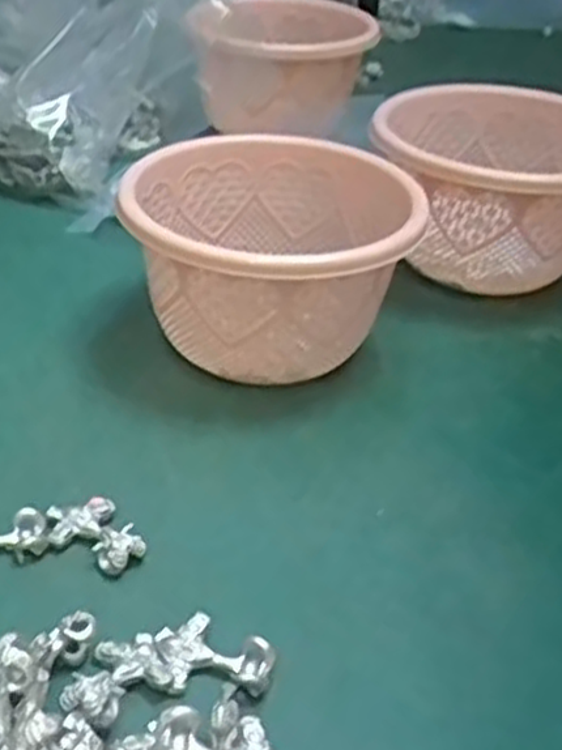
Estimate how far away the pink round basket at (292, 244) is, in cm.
48.1
